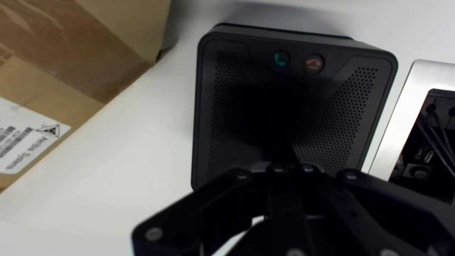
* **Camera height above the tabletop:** 22.9 cm
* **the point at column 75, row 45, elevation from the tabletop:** 7.5 cm
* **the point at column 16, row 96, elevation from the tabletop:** 7.6 cm
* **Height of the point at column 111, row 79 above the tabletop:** 6.0 cm
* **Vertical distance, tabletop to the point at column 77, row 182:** 0.0 cm
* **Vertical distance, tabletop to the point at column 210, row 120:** 8.0 cm
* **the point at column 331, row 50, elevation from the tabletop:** 7.2 cm
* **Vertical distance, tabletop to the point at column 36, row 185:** 0.0 cm
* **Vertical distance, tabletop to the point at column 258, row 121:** 7.7 cm
